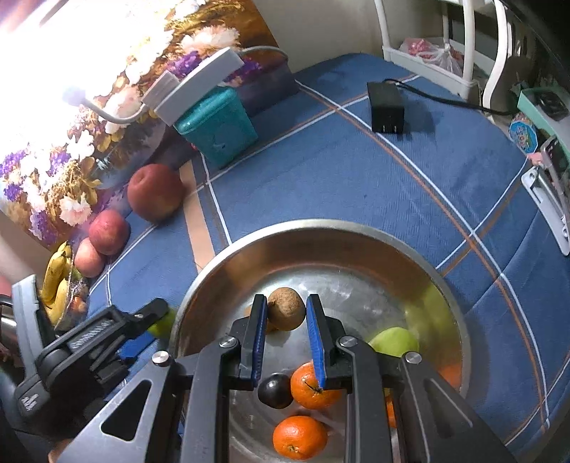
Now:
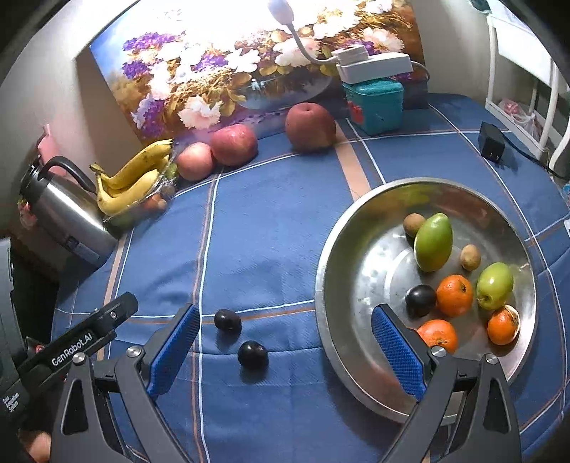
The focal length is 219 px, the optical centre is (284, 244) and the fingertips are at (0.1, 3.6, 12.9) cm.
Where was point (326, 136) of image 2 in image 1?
[165, 200]
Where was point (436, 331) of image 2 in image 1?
[287, 435]
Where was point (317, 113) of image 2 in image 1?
[146, 181]
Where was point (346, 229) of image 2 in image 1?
[186, 322]
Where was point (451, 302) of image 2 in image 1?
[306, 401]
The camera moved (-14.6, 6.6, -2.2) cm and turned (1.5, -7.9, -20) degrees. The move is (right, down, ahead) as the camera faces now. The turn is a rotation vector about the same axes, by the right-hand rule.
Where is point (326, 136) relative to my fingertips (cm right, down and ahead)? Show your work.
Match in image 1: (165, 200)
Lens distortion: too large to triangulate
Depth by eye ≈ 28.1 cm
Right of the camera ≈ 6.1 cm
Down from the camera ≈ -15.5 cm
From the fingertips = (right, down, depth) - fingertips = (6.1, -15.5, 28.1) - (0.1, 3.6, 12.9) = (6.0, -19.1, 15.2) cm
Between the fingers? no
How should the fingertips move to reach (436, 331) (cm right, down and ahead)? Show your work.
Match in image 1: (287, 435)
Lens distortion: too large to triangulate
Depth by eye ≈ 12.6 cm
Right of the camera ≈ 11.5 cm
Down from the camera ≈ 6.5 cm
From the fingertips = (right, down, depth) - fingertips = (11.5, 6.5, 12.6) - (0.1, 3.6, 12.9) = (11.4, 2.9, -0.3) cm
Between the fingers? no
